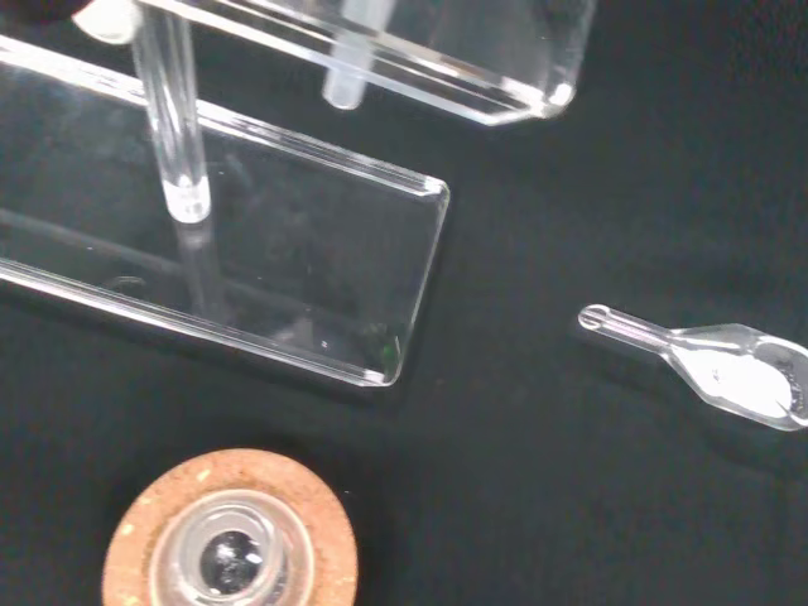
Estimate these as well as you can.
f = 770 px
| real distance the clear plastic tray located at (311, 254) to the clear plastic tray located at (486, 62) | 179 mm. |
